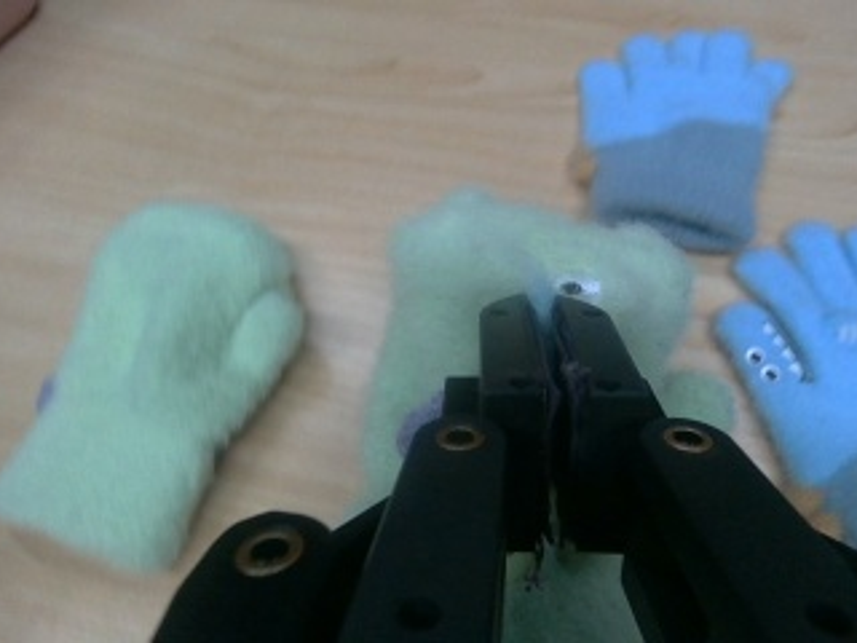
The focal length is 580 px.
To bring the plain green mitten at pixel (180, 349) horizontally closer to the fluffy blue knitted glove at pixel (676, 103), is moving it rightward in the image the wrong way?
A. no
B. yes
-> A
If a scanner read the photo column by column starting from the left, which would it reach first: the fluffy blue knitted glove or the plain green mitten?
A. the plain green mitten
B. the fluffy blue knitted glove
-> A
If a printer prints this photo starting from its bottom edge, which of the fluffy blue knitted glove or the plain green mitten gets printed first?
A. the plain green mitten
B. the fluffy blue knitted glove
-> A
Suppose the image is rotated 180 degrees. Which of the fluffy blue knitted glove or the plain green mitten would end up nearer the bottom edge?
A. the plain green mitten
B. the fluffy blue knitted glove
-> B
